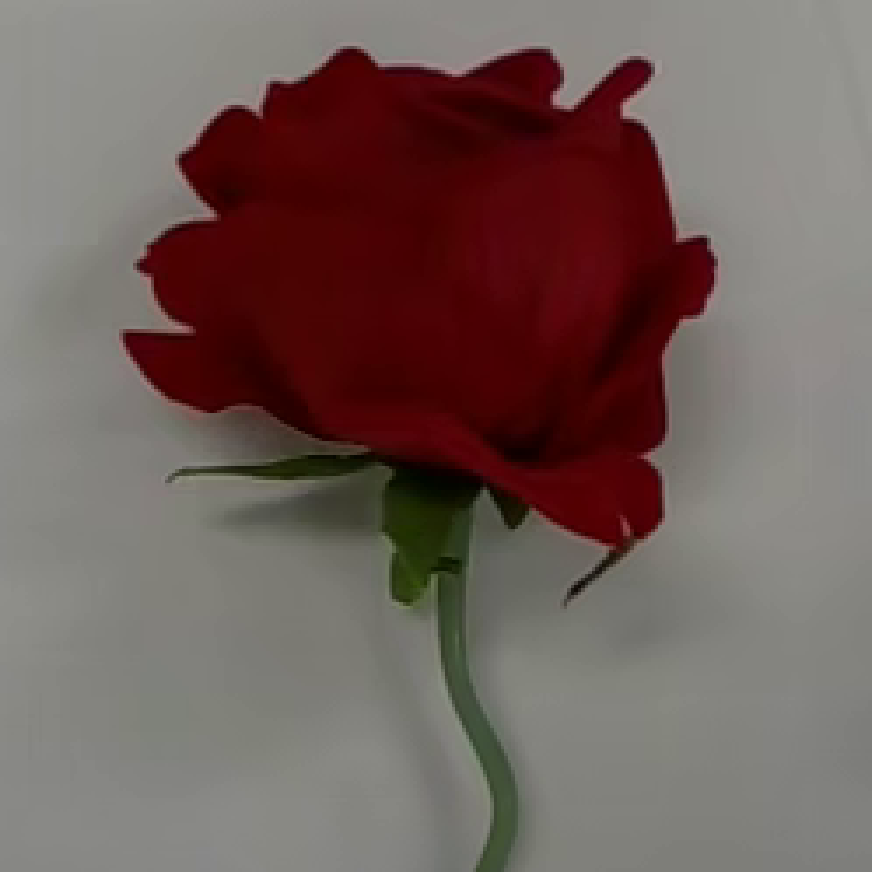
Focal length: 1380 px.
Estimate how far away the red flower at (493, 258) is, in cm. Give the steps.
Real span ~ 8.2 cm
Edge pixels: (185, 156), (680, 321)
Apparent span = sqrt((680 - 185)**2 + (321 - 156)**2) = 522 px
Depth = focal length * real span / apparent span = 1380 * 8.2 / 522 = 21.7 cm
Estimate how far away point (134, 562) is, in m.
0.230
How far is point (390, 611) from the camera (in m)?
0.239
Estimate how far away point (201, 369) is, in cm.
21.8
